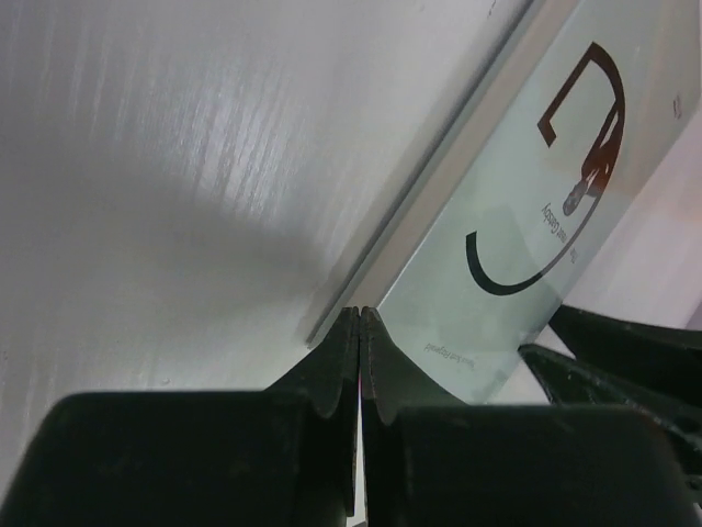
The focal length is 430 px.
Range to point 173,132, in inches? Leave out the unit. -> 4.0
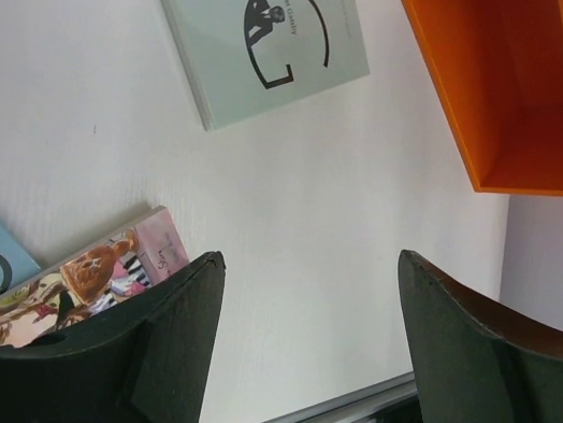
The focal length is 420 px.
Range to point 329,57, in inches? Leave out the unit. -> 17.2
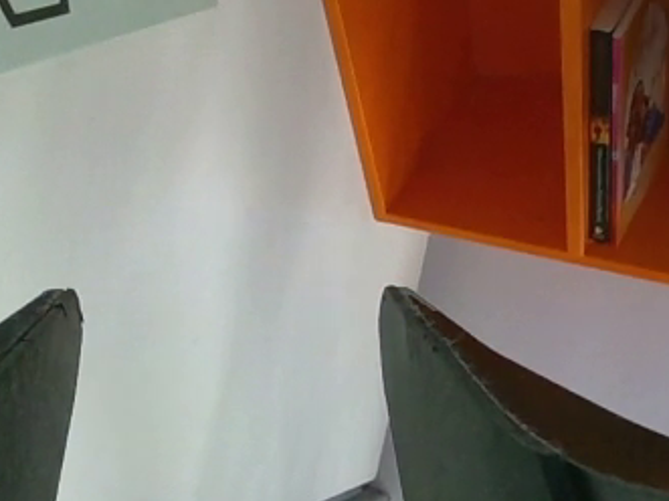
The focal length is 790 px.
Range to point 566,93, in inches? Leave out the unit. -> 22.2
